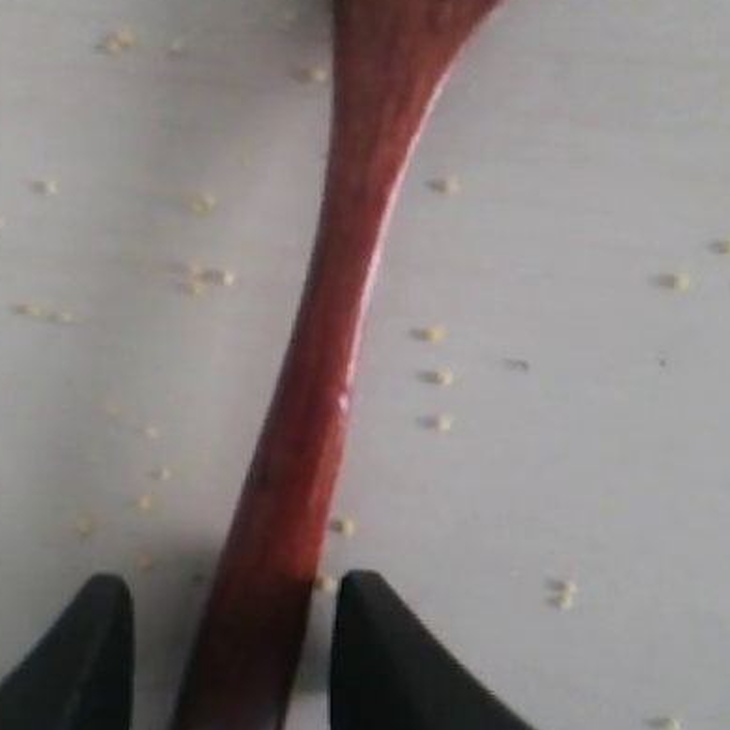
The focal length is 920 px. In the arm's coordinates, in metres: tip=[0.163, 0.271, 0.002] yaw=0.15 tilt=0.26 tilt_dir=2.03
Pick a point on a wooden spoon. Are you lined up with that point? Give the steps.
Wooden spoon: at (400, 38)
Going straight down, the gripper lands at: (232, 640)
Error right in the picture ≈ 0.018 m
Error up in the picture ≈ 0.076 m
Picture right, in the arm's axes = (cos(yaw), sin(yaw)) = (cos(0.15), sin(0.15)) = (0.989, 0.149)
Picture up, in the arm's axes = (-sin(yaw), cos(yaw)) = (-0.149, 0.989)
Move = error right × picture right + error up × picture up = 0.018 × (0.989, 0.149) + 0.076 × (-0.149, 0.989) = (0.006, 0.078) m
Target = tip + move = (0.163, 0.271) + (0.006, 0.078) = (0.169, 0.349) m
Distance to move = √(0.006² + 0.078²) = 0.078 m
Lined up (within 0.02 m)? 0.078 ≥ 0.02, so no
